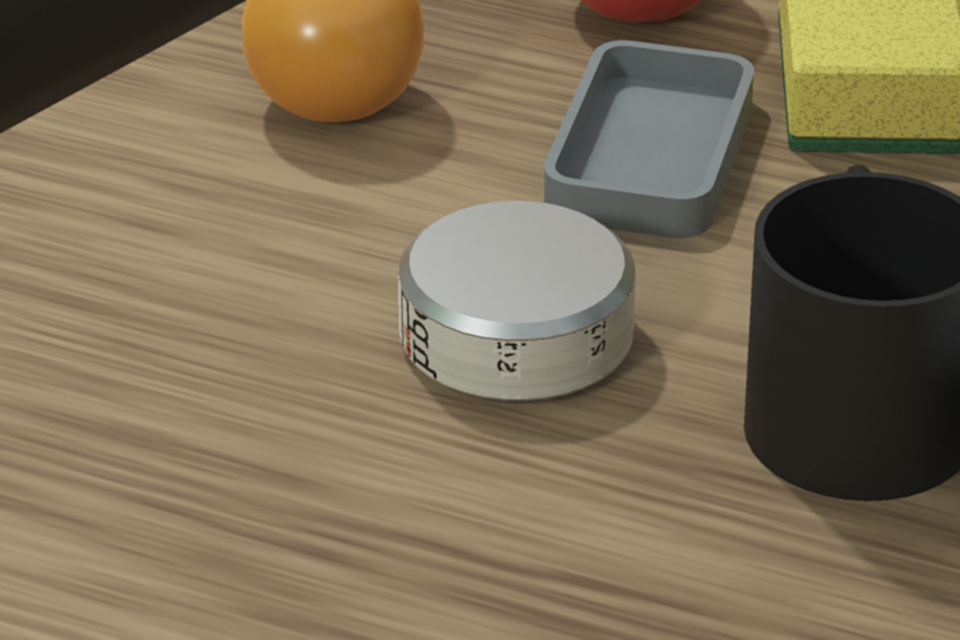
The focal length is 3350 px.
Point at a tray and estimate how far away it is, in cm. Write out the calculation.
Location: (651, 137)
Endpoints: (570, 105), (732, 163)
Size in pixels = sqrt((732 - 570)^2 + (163 - 105)^2) = 172 px
Real size: about 6.9 cm
Distance from the camera = focal length * real size / size in pixels = 3350 * 6.9 / 172 = 134.4 cm
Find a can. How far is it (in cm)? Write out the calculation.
Location: (516, 301)
Endpoints: (399, 302), (634, 302)
Size in pixels = 634 - 399 = 235 px
Real size: about 8.3 cm
Distance from the camera = focal length * real size / size in pixels = 3350 * 8.3 / 235 = 118.3 cm
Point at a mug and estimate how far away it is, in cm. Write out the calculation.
Location: (851, 359)
Endpoints: (852, 166), (852, 499)
Size in pixels = 499 - 166 = 333 px
Real size: about 11.6 cm
Distance from the camera = focal length * real size / size in pixels = 3350 * 11.6 / 333 = 116.7 cm
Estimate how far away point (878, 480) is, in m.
1.136
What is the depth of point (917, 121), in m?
1.308
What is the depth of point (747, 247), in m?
1.265
